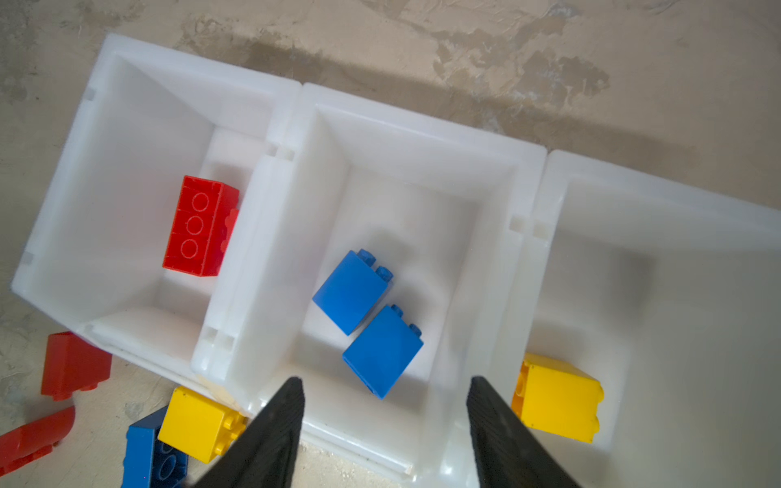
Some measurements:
To crop this photo so the blue block near [386, 346] is cut out but the bigger yellow square brick near [201, 425] stays in, which side should be trimmed: right or left?
A: left
B: right
B
If you listed the objects in the order a Hebrew reader scans a line, which comes first, the bigger yellow square brick near [201, 425] or the blue block near [386, 346]?
A: the blue block
B: the bigger yellow square brick
A
Which way, left or right, should you tell someone standing in front of the camera and facing it to turn so the long red oblong brick near [207, 199] is straight ahead?
A: right
B: left
A
